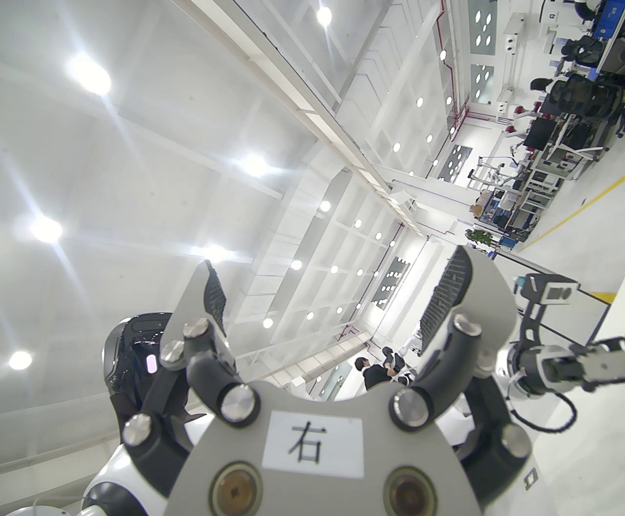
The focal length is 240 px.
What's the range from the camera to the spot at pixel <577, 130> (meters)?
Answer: roughly 3.411 meters
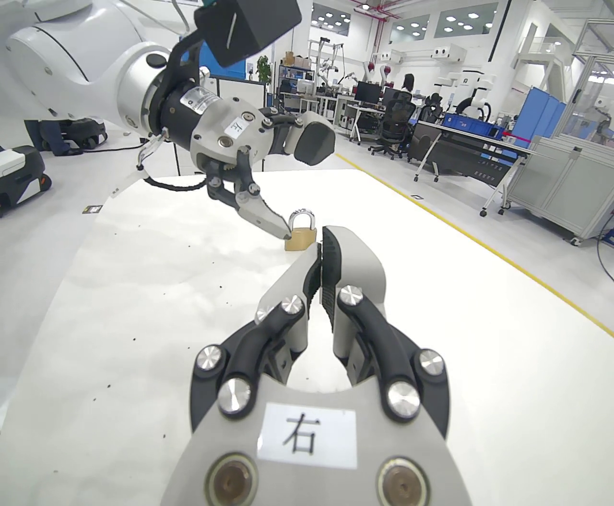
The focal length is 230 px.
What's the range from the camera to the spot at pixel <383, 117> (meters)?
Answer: roughly 4.326 meters
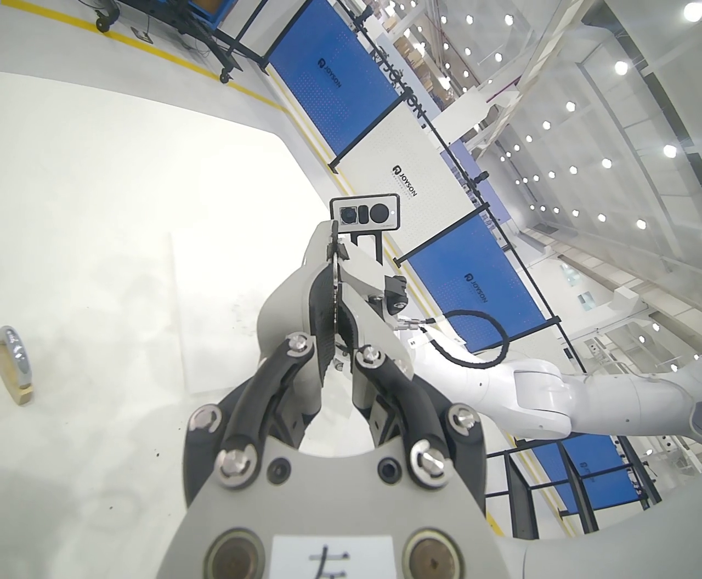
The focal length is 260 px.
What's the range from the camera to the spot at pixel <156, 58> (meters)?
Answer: roughly 1.578 meters
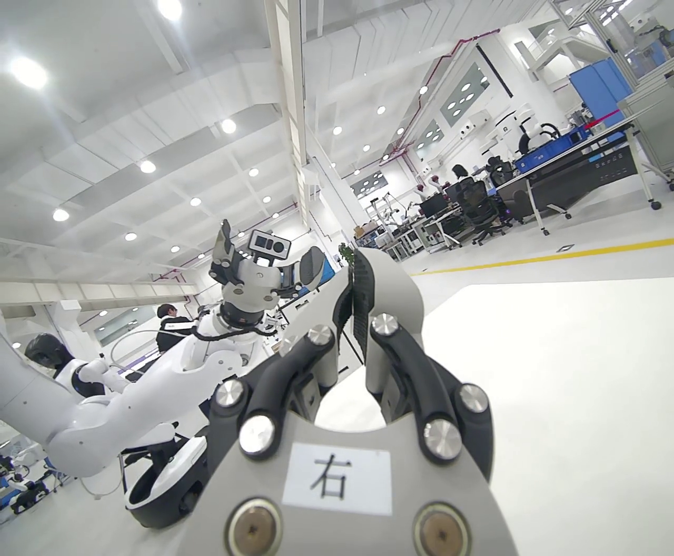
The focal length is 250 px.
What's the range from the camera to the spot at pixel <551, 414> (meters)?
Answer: roughly 0.234 meters
